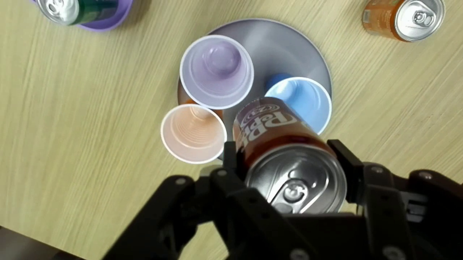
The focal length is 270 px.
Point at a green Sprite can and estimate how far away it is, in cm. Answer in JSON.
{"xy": [68, 12], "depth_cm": 32.2}
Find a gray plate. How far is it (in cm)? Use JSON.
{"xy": [283, 51], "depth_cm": 42.8}
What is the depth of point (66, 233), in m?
0.642
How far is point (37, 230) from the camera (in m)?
0.647
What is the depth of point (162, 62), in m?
0.454
